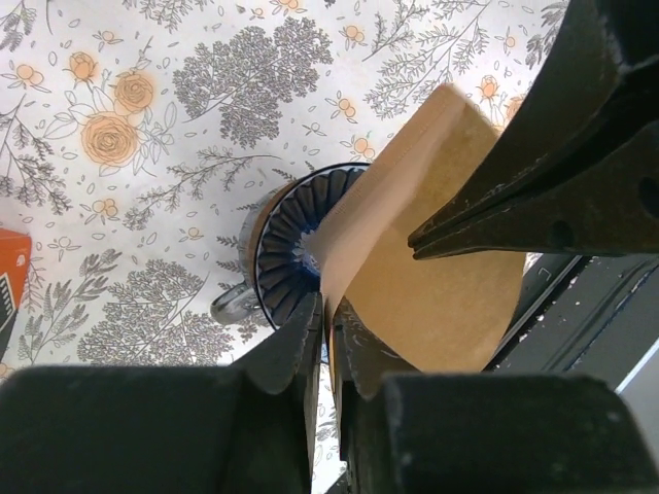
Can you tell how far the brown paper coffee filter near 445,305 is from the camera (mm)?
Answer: ~167 mm
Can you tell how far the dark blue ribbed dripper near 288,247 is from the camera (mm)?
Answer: ~203 mm
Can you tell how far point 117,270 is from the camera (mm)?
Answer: ~311 mm
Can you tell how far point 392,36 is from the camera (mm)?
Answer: ~343 mm
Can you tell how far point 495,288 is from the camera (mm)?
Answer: ~168 mm
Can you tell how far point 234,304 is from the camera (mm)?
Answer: ~276 mm
